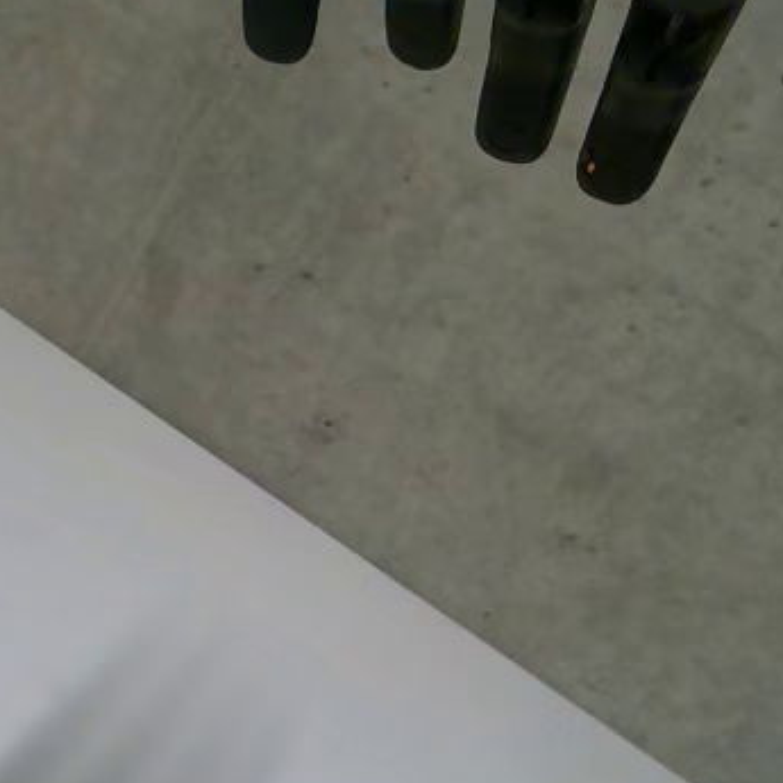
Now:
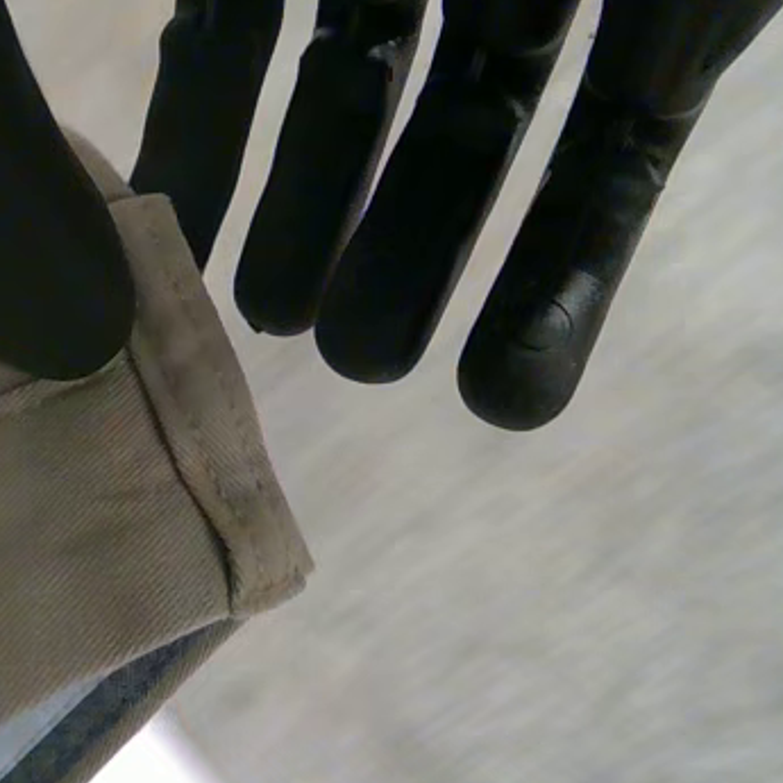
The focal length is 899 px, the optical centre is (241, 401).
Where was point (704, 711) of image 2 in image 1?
out of view
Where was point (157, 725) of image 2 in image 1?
[248, 476]
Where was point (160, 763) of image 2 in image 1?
[263, 509]
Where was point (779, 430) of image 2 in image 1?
out of view
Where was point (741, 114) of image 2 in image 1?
out of view
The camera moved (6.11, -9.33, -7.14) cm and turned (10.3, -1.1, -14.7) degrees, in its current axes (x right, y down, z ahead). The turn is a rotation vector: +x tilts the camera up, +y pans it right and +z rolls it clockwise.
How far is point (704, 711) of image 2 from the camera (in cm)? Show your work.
In image 1: out of view, so can't triangulate
Depth by eye ≈ 64.9 cm
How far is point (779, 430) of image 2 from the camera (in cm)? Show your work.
In image 1: out of view, so can't triangulate
Depth by eye ≈ 64.5 cm
